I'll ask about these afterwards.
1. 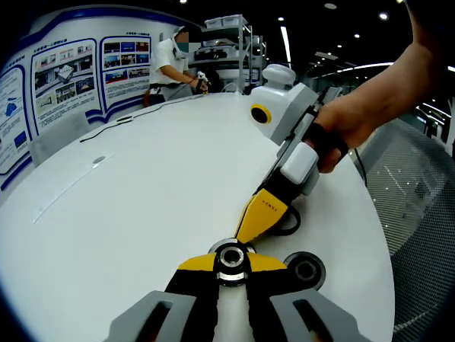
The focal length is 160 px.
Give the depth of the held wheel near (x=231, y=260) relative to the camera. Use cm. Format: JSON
{"result_cm": 11.6}
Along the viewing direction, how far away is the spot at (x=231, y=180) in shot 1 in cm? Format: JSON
{"result_cm": 23.9}
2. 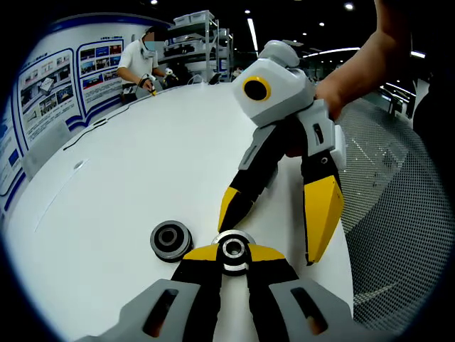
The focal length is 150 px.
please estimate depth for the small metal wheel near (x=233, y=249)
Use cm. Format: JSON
{"result_cm": 12.3}
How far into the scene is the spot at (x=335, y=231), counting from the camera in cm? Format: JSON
{"result_cm": 14.1}
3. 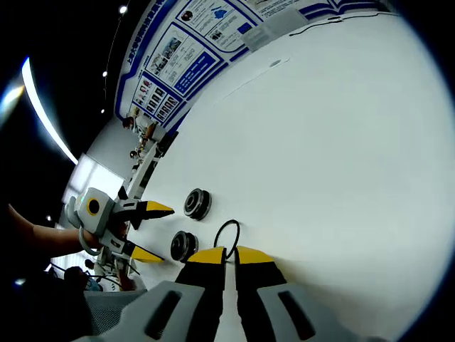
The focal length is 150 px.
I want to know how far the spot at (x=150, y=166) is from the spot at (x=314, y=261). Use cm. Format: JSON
{"result_cm": 234.0}
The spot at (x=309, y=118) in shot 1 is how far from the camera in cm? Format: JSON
{"result_cm": 14.1}
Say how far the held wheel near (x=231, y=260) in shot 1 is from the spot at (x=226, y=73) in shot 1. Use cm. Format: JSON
{"result_cm": 290.9}
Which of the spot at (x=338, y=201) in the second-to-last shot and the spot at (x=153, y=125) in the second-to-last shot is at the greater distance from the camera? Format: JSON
{"result": "spot at (x=153, y=125) in the second-to-last shot"}
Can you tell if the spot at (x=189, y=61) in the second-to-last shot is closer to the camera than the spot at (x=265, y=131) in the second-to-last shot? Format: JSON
{"result": false}
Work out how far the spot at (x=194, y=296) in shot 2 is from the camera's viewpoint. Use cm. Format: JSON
{"result_cm": 5.0}
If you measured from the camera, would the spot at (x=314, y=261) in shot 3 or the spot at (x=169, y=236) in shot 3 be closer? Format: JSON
{"result": "spot at (x=314, y=261) in shot 3"}
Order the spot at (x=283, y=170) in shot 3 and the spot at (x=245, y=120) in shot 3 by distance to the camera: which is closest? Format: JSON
{"result": "spot at (x=283, y=170) in shot 3"}
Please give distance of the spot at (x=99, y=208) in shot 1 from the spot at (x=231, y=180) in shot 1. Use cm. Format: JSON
{"result_cm": 21.1}
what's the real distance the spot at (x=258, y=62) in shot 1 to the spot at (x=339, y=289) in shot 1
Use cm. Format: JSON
{"result_cm": 365.8}
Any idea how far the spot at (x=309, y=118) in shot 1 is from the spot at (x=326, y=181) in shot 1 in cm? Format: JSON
{"result_cm": 14.2}
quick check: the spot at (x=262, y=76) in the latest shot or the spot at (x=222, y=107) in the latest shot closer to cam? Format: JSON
{"result": "spot at (x=262, y=76) in the latest shot"}
